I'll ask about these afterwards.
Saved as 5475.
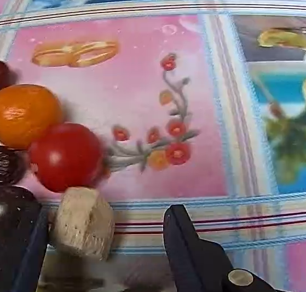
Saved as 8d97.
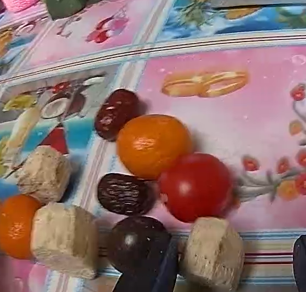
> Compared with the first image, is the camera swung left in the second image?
Yes
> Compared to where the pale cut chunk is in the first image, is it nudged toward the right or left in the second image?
Right
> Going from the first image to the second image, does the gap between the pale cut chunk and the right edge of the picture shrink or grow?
Shrink
